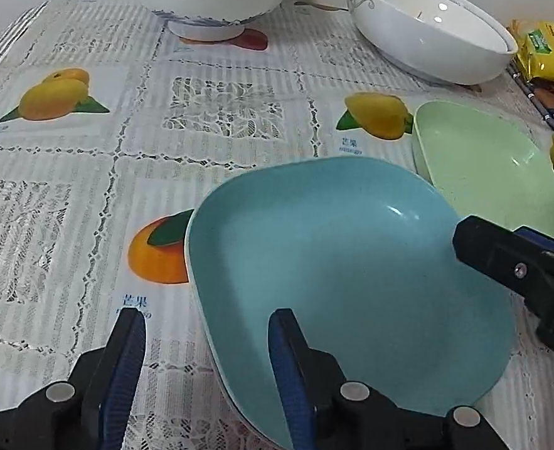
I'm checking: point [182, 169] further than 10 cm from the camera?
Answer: Yes
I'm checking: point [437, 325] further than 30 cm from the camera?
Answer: No
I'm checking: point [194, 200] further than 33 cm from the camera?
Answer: No
